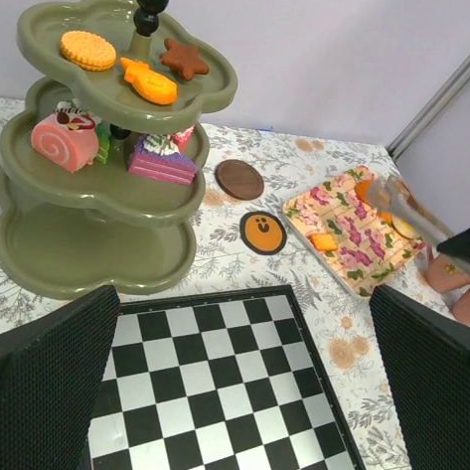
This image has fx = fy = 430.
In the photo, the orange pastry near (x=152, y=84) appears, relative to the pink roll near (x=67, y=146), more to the right.
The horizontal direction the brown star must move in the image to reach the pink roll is left.
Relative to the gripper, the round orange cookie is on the left.
